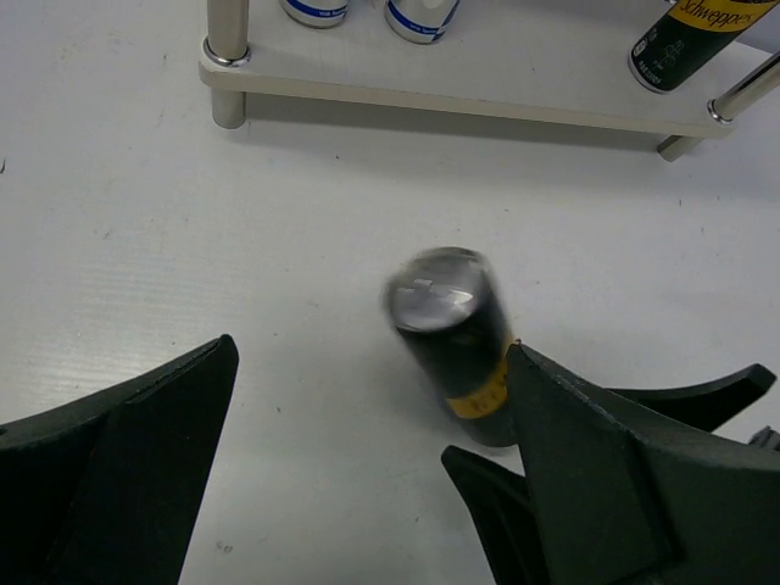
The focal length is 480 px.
right shift needed to reach the dark can at (697, 29)?
Answer: Yes
Report the distance the dark can at (697, 29) lies ahead of the fingertips along the gripper's heading. Measure in cm.
Answer: 33.4
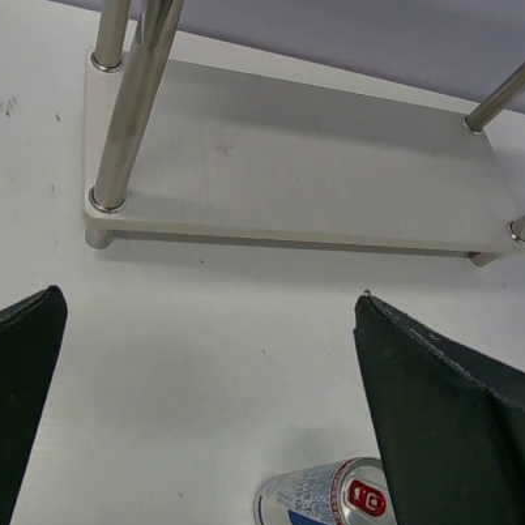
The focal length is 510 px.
right shift needed to reach the blue-and-silver can at (329, 507)?
Answer: Yes
